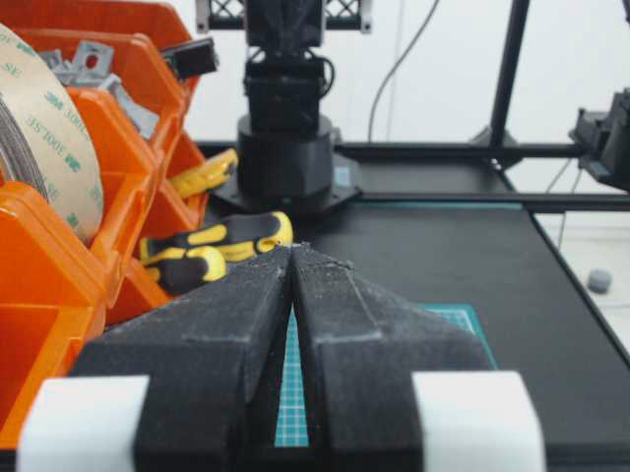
Is point [346, 112] less than 340 cm from the camera? Return a boolean. -> true
Give me the depth of point [220, 270]. -> 36.9 cm
For this image, determine the depth of point [41, 95]. -> 21.9 cm
Say the depth of point [33, 59]. -> 22.3 cm
Straight-line distance, point [27, 61] to point [33, 59]? -> 0.3 cm
Looking at this photo, is point [27, 61] farther from the camera than point [424, 103]? Return a boolean. -> false
Estimate the camera's range to point [222, 94]. -> 193.0 cm
Distance of point [41, 95] relative to point [346, 112]? -> 184.1 cm
